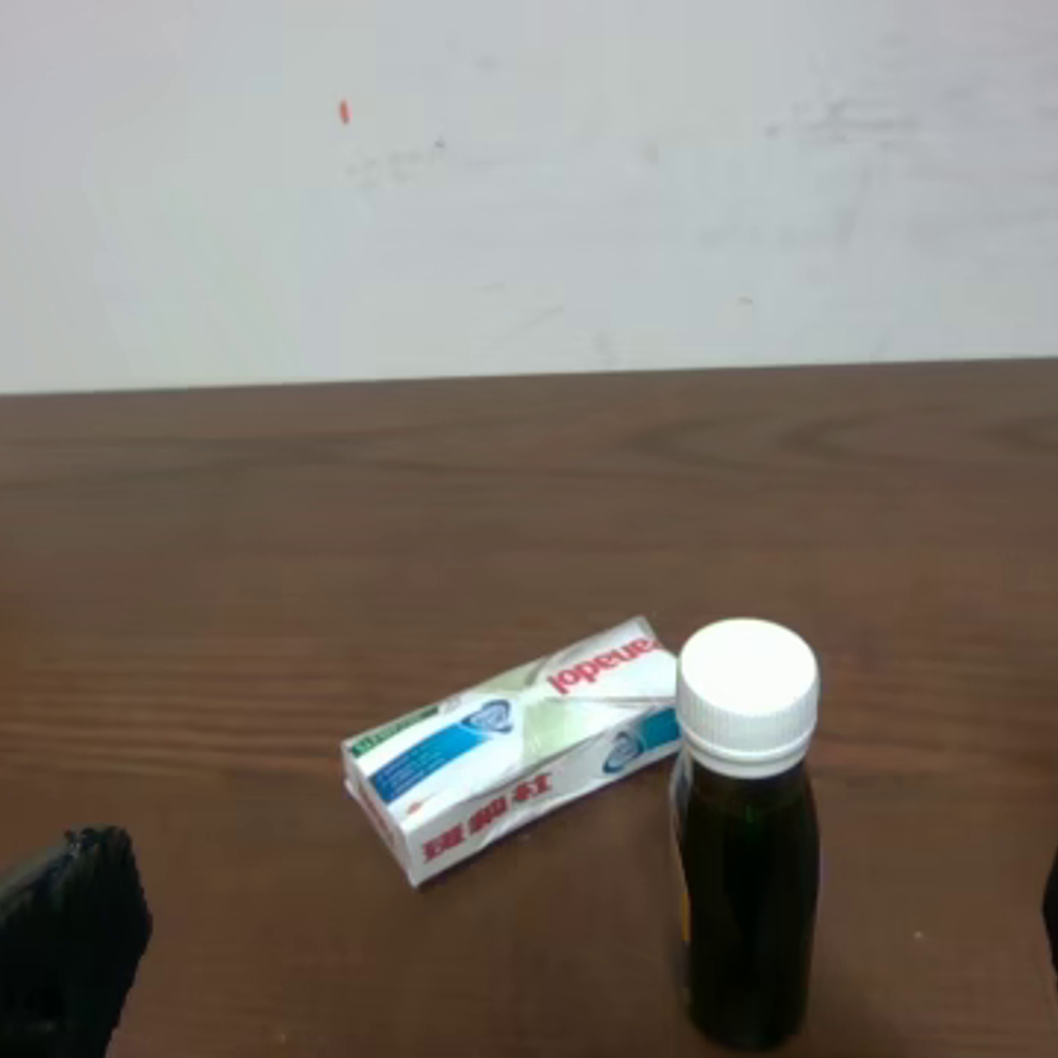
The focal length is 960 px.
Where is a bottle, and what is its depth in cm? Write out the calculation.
Pixel: (745, 824)
Edge pixels: (671, 834), (818, 834)
Apparent size = 818 - 671 = 147 px
True size ≈ 3.3 cm
Depth = focal length * true size / apparent size = 960 * 3.3 / 147 = 21.6 cm
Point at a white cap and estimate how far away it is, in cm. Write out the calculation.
Pixel: (750, 671)
Edge pixels: (740, 777), (752, 622)
Apparent size = sqrt((752 - 740)^2 + (777 - 622)^2) = 155 px
True size ≈ 3.3 cm
Depth = focal length * true size / apparent size = 960 * 3.3 / 155 = 20.4 cm
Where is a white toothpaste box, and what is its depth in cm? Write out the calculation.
Pixel: (489, 759)
Edge pixels: (489, 680), (553, 808)
Apparent size = sqrt((553 - 489)^2 + (808 - 680)^2) = 143 px
True size ≈ 4.7 cm
Depth = focal length * true size / apparent size = 960 * 4.7 / 143 = 31.6 cm
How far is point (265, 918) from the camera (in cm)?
28.8
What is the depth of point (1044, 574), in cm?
40.5
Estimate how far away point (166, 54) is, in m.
0.550
